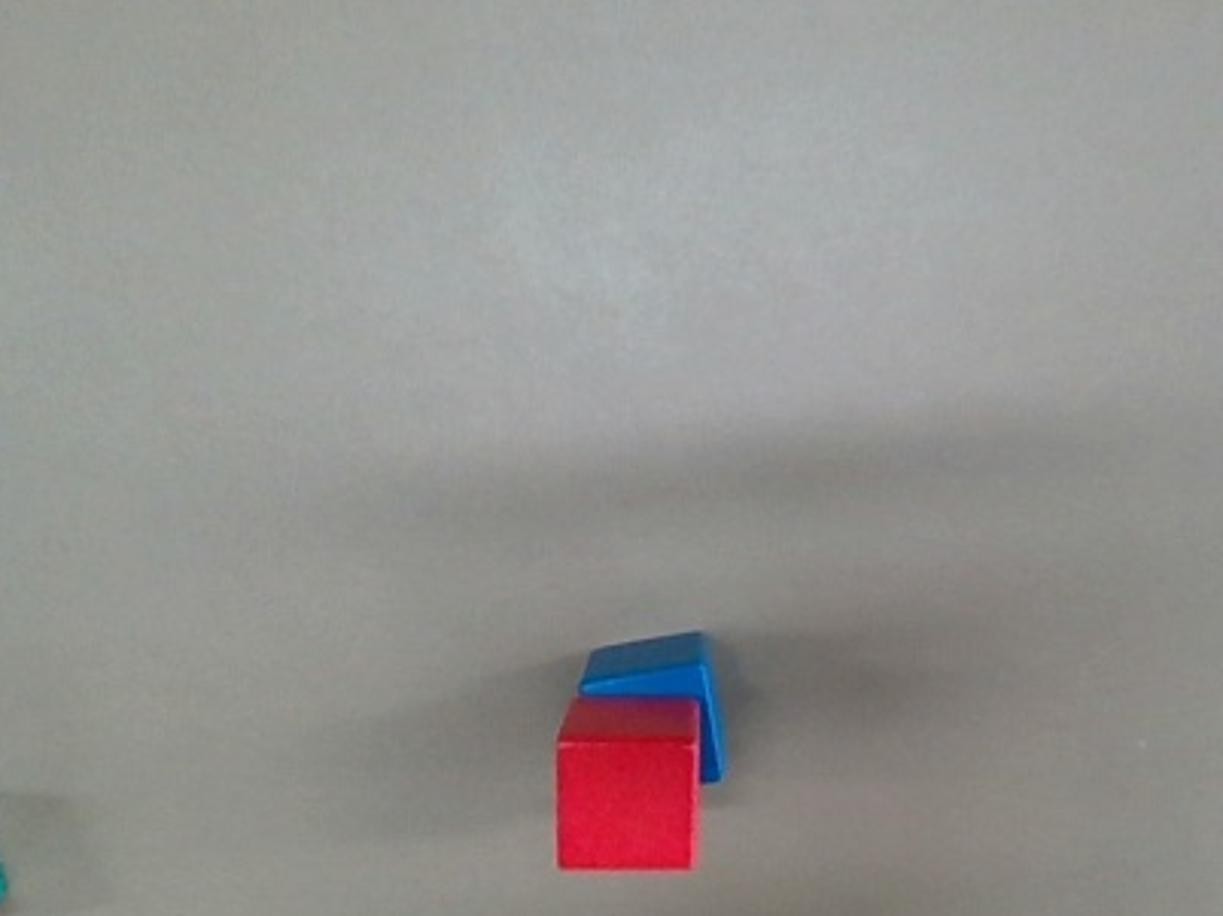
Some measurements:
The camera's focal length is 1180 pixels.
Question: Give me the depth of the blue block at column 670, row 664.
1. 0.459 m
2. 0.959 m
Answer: 1

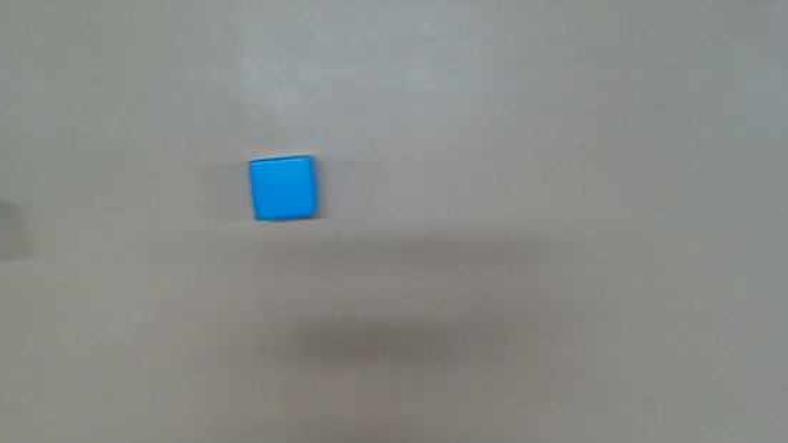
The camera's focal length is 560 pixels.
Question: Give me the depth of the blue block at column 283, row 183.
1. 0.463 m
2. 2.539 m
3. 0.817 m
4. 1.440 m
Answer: 1

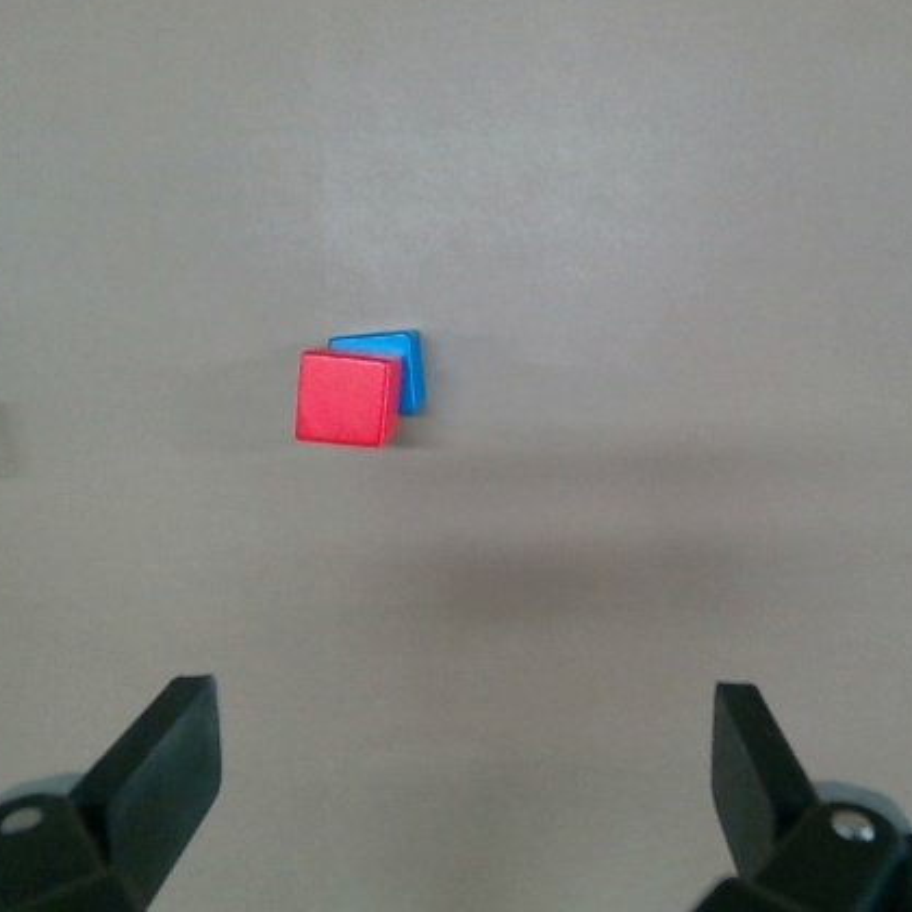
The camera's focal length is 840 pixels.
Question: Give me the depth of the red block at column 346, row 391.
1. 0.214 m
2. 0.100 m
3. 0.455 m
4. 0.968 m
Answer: 3

